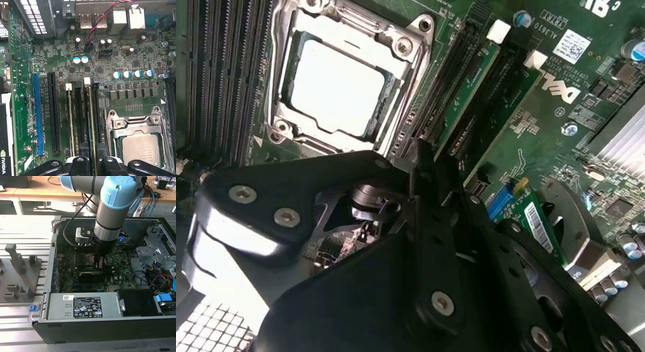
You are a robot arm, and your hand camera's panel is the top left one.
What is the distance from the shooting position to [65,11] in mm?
158

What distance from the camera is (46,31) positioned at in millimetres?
163

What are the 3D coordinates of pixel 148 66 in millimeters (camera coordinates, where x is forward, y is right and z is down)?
(192, 76, -27)

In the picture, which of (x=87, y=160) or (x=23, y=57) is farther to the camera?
(x=23, y=57)

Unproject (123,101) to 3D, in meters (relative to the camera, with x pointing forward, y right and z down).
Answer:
(0.184, 0.043, 0.017)

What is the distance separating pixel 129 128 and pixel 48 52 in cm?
13.1

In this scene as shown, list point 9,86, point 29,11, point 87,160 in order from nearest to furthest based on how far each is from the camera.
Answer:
point 87,160
point 29,11
point 9,86

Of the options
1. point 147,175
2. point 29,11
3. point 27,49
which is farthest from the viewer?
point 27,49

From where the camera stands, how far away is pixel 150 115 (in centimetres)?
18.2

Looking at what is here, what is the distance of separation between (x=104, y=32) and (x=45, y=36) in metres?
0.070

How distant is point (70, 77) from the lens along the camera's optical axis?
17.6cm

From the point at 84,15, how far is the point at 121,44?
57mm

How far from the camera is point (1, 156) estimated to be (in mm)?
100

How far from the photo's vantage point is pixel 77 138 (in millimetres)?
171

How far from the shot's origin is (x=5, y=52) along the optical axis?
0.571 feet

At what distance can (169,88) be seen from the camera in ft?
0.619

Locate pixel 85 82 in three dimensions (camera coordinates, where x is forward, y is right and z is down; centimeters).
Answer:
(16.2, -0.3, -0.5)

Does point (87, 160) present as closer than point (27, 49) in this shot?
Yes

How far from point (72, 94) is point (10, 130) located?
0.273ft

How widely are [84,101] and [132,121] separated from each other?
0.062 meters

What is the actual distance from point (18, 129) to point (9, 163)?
2.4 cm

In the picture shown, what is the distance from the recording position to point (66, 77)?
18.0 cm

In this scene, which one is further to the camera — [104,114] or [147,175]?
[104,114]
